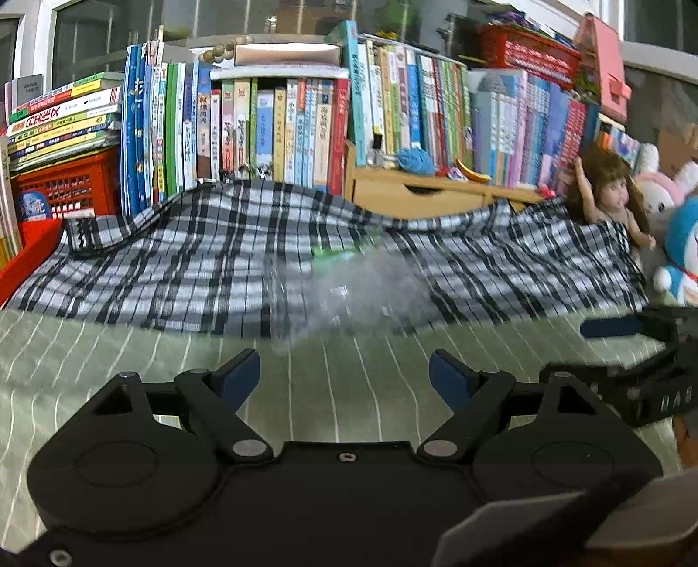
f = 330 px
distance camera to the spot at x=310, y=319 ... 0.307m
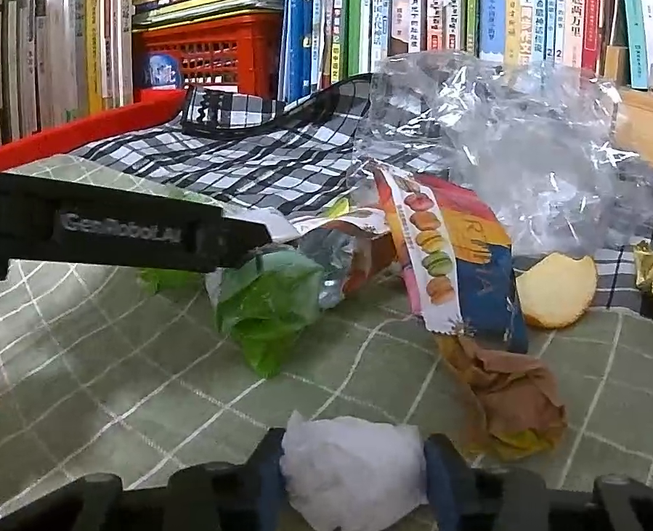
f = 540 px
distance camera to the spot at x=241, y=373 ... 0.210m
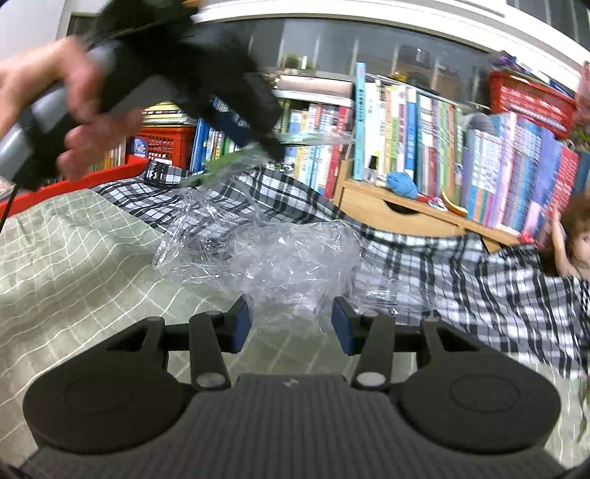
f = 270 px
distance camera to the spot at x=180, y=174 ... 0.581m
